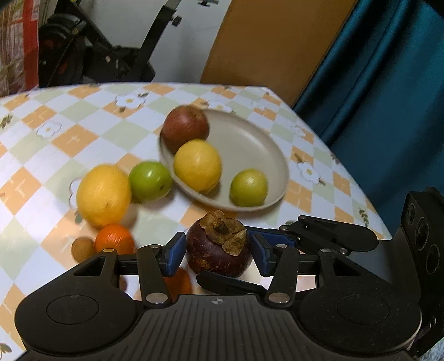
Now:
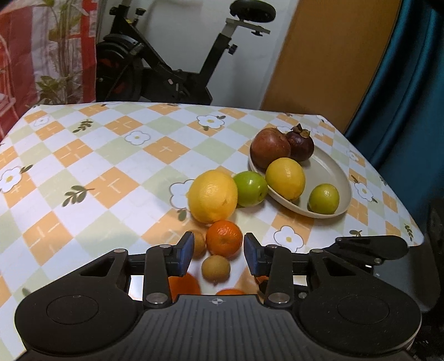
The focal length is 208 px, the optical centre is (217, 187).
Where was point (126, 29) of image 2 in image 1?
[70, 7]
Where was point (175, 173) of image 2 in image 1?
[77, 167]
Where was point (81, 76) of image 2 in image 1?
[22, 62]
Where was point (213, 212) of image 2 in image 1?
[98, 217]
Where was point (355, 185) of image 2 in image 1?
[299, 165]
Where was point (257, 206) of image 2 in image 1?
[162, 200]
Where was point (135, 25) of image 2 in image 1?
[78, 3]
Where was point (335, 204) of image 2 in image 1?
[262, 194]
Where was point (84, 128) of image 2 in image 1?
[4, 125]
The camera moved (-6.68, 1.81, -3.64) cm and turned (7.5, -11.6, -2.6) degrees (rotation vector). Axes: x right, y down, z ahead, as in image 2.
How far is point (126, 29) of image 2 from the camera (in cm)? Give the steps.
In image 1: (70, 7)
Lens distortion: too large to triangulate
Depth ≈ 74.6 cm
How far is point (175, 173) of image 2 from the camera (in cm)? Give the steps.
In image 1: (77, 167)
Lens distortion: too large to triangulate
Depth ≈ 28.2 cm
